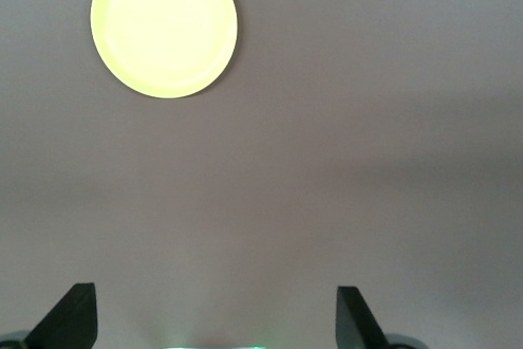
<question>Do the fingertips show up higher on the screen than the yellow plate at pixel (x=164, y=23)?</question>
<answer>no</answer>
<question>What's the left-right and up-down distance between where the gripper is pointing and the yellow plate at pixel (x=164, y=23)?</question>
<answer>left 9.4 cm and up 17.6 cm</answer>
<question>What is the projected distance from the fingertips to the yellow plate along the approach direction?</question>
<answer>38.9 cm</answer>
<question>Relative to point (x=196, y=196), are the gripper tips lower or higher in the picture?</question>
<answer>lower</answer>
